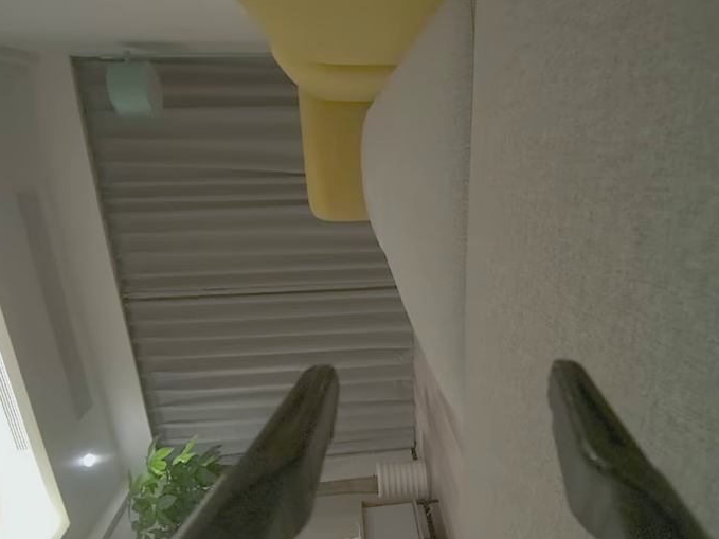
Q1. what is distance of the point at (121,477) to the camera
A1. 411.1 centimetres

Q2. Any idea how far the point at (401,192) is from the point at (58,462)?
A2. 338.9 centimetres

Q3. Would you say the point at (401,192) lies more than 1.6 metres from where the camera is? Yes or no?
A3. no

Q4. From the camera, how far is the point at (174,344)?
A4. 398.1 centimetres

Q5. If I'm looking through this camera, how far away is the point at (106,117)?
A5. 366.7 centimetres

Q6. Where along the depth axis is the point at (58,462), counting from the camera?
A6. 338.9 centimetres

